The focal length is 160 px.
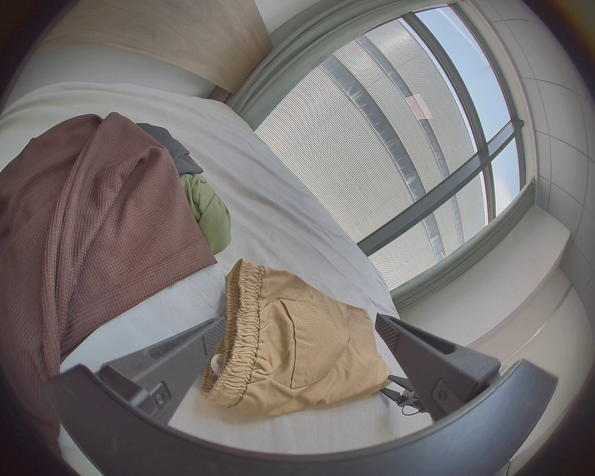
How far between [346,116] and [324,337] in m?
1.25

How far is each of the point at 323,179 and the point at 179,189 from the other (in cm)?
114.1

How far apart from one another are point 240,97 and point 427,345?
121.6 cm

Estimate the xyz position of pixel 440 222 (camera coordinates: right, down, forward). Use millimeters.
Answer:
(1361, -151, 1212)

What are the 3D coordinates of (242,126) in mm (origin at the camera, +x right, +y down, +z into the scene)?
(-297, -608, 734)

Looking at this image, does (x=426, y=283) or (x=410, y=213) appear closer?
(x=410, y=213)

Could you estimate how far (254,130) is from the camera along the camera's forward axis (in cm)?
91.5

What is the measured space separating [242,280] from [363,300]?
56.9 cm

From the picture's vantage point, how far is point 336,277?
0.51 meters

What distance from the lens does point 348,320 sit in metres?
0.35

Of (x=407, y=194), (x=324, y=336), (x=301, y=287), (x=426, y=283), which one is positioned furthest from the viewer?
(x=426, y=283)

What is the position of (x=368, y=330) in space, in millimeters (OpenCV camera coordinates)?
(197, 254, 382)

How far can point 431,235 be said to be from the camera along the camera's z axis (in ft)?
4.23

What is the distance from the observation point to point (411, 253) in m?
1.41

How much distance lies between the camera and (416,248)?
137.5 centimetres

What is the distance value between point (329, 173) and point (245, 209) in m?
0.98

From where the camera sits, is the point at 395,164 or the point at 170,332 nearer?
the point at 170,332

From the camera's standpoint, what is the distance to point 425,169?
107.9 cm

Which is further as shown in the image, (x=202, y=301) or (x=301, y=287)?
(x=301, y=287)

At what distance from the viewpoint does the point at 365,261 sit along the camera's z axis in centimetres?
116.0

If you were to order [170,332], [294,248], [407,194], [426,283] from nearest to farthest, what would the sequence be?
[170,332]
[294,248]
[407,194]
[426,283]

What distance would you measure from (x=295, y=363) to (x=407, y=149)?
147.8 cm

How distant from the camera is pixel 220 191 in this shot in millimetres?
303
